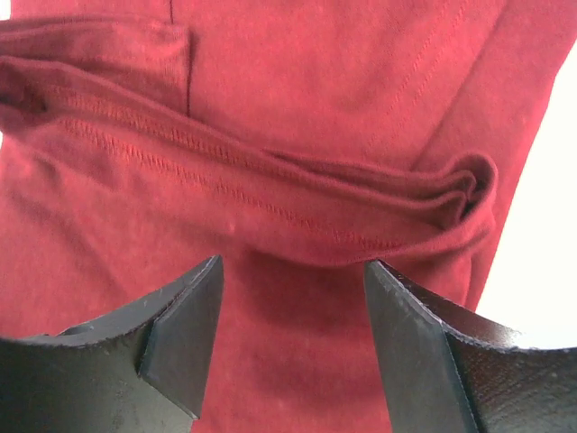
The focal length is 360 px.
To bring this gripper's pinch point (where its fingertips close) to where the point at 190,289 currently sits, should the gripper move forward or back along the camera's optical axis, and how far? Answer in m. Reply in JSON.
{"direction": "back", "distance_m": 0.045}

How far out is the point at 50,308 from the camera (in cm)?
17.4

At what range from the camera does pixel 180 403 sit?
95 millimetres

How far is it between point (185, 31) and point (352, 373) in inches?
6.92

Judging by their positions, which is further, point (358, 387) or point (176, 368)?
point (358, 387)

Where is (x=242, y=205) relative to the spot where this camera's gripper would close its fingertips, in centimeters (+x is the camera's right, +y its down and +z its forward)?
(-2.2, -2.5, 0.5)

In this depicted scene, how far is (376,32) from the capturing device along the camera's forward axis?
14.6cm

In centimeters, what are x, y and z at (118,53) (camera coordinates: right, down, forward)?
(-7.6, -7.2, 15.1)

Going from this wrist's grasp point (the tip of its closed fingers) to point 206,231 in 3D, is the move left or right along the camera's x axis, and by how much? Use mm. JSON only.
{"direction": "left", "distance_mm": 39}

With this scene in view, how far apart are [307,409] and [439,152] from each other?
13.9 cm

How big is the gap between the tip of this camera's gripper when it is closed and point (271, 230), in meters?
0.018

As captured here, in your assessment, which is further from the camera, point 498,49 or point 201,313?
point 498,49

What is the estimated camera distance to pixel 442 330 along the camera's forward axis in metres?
0.073

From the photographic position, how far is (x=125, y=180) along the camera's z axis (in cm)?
15.1

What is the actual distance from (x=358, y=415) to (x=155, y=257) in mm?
127

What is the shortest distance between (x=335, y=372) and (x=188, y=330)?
0.100m

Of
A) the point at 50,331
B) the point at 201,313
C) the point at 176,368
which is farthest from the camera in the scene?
the point at 50,331

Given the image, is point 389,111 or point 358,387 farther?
point 358,387

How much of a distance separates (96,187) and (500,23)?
187mm

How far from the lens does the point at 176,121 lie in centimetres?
14.7

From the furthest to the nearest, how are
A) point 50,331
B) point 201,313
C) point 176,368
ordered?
point 50,331
point 201,313
point 176,368

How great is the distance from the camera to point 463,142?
0.506 feet

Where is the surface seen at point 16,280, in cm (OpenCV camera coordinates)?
(-13.8, 2.9, 17.3)

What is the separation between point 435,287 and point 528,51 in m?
0.106

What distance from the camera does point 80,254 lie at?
6.91 inches

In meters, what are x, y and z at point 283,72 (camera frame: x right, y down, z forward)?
(-0.005, -0.065, 0.154)

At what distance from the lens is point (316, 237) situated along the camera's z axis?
0.157 m
